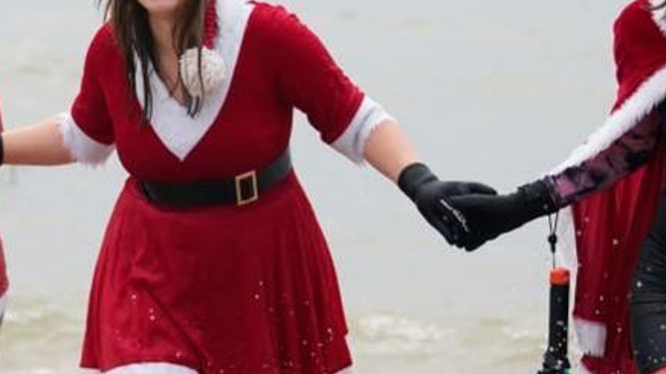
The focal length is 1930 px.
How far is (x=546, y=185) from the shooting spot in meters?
4.81

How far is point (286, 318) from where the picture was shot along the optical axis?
205 inches

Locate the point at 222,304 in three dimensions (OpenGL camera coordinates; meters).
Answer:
(-0.29, -0.31, -5.09)

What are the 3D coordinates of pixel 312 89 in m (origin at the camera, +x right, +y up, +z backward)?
(-0.05, 0.25, -5.03)

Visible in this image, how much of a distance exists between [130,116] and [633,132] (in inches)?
50.6

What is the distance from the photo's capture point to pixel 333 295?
5327 millimetres

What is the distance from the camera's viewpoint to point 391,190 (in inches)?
539

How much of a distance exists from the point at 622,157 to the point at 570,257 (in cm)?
38

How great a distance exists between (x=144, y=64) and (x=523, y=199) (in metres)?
1.04

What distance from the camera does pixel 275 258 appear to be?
5.12m

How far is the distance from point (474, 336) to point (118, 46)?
4.82 meters

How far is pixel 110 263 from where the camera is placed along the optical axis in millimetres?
5179

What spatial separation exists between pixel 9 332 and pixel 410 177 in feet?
17.1

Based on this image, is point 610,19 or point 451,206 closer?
point 451,206

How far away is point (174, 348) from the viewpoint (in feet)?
16.6

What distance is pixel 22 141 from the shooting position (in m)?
5.33

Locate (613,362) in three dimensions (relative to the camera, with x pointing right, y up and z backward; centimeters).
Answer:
(74, -46, -511)

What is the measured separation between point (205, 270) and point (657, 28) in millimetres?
1310

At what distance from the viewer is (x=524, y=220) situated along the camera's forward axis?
15.7 ft

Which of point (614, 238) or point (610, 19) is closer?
point (614, 238)
